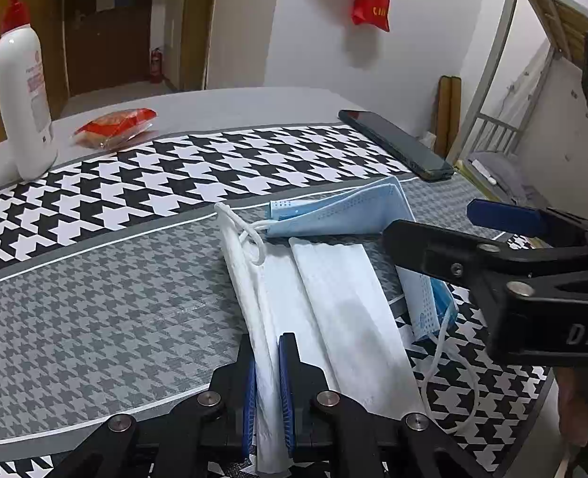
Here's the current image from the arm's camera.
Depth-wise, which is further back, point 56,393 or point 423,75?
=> point 423,75
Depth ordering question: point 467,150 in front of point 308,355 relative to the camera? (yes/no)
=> no
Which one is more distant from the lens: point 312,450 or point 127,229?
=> point 127,229
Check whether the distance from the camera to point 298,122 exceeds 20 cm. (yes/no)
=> yes
